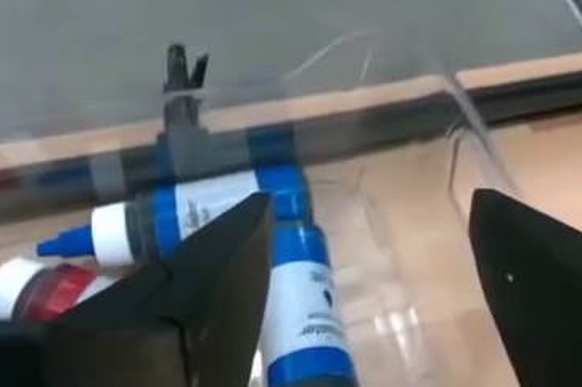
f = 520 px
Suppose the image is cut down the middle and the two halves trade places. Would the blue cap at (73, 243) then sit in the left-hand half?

no

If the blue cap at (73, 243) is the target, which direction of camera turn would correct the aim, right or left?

left

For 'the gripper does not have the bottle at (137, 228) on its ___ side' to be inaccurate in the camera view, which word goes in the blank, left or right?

left

